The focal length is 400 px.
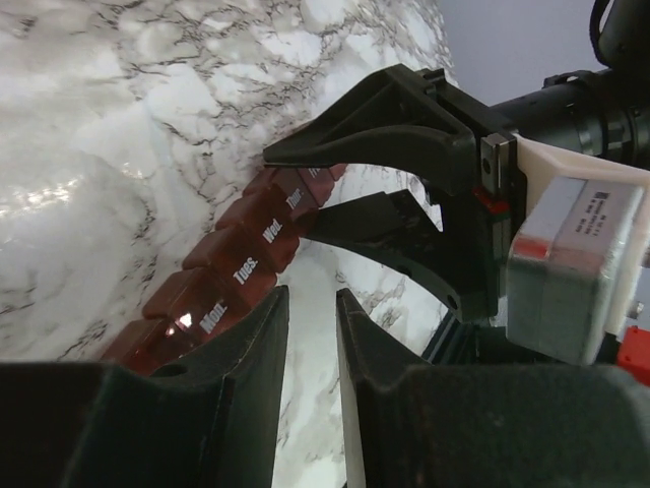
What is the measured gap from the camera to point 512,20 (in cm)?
61.1

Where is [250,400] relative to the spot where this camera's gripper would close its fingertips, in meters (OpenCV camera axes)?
(-0.011, 0.015, -0.062)

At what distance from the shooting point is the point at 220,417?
0.07 metres

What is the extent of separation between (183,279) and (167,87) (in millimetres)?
95

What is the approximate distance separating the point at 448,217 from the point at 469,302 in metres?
0.04

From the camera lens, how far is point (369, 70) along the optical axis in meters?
0.38

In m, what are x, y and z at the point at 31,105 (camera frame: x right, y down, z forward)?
(-0.108, -0.052, 0.144)

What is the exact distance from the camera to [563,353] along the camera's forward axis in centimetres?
11.2

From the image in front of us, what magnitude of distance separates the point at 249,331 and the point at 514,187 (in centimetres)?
11.0

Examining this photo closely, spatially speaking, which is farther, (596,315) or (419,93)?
(419,93)

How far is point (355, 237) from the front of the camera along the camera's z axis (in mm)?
220

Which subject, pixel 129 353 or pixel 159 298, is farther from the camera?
pixel 159 298

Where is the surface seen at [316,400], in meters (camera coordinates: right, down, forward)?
(-0.007, 0.096, 0.253)

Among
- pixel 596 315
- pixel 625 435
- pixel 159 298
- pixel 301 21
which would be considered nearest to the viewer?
pixel 625 435

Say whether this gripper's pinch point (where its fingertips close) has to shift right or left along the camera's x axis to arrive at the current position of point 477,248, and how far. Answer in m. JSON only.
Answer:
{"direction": "right", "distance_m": 0.071}

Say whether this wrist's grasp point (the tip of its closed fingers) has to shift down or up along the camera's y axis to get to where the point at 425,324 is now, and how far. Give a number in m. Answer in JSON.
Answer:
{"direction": "down", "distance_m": 0.060}

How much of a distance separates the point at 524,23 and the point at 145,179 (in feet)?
2.15

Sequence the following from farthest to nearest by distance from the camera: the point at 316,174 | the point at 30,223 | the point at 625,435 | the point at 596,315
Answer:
1. the point at 316,174
2. the point at 30,223
3. the point at 596,315
4. the point at 625,435

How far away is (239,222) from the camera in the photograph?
0.19 metres

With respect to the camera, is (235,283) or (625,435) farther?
(235,283)

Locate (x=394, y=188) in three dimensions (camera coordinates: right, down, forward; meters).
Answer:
(0.066, -0.059, 0.392)

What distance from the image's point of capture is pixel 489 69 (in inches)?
25.58

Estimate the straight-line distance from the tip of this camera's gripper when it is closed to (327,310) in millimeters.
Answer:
128

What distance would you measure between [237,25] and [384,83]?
10.3 centimetres

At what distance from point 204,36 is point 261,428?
0.20 meters

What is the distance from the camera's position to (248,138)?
234 millimetres

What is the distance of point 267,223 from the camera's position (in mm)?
205
